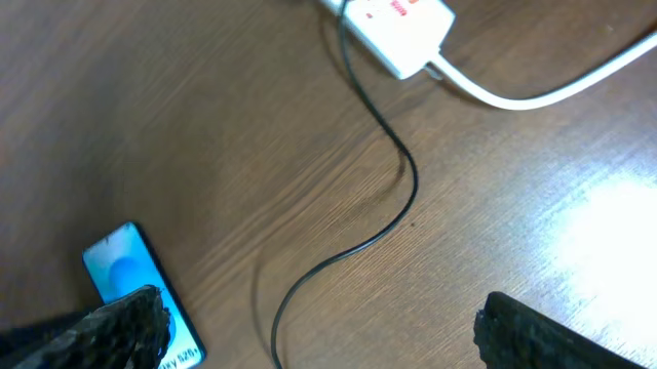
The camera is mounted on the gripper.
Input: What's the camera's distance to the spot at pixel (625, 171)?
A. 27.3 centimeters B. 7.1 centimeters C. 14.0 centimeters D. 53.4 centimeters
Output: A
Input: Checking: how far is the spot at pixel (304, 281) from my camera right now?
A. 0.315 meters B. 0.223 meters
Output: A
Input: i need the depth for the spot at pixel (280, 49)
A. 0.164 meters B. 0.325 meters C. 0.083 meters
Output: B
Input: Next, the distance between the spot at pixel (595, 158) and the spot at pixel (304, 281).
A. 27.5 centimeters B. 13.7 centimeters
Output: A
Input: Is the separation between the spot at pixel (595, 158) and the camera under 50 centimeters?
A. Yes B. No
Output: A
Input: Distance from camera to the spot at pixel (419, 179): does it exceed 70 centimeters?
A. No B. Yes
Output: A
